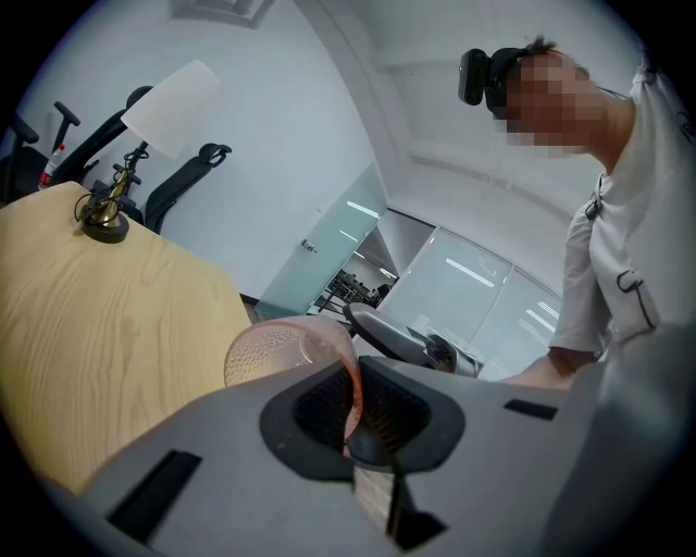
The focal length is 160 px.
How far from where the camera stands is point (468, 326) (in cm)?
160.9

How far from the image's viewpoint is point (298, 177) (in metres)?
1.43

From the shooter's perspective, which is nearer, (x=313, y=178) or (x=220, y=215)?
(x=220, y=215)

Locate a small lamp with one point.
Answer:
(110, 212)

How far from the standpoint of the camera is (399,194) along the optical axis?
254.3 centimetres

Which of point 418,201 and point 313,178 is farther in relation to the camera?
point 418,201

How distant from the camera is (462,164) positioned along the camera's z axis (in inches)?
75.62

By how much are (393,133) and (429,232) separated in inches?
64.92

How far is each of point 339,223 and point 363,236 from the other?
592mm

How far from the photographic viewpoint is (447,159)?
2.04 meters

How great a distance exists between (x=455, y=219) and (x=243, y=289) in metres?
2.87

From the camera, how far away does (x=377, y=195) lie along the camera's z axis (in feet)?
7.65

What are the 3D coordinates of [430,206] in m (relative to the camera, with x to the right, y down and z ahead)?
(1.198, -1.099, 2.270)

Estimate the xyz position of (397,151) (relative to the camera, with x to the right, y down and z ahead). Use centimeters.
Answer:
(74.6, -206.4, 225.6)

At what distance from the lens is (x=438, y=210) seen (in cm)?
219.9

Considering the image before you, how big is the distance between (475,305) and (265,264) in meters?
2.42

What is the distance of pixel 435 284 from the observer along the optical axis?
190.2 cm

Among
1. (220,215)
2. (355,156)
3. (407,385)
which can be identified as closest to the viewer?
(407,385)
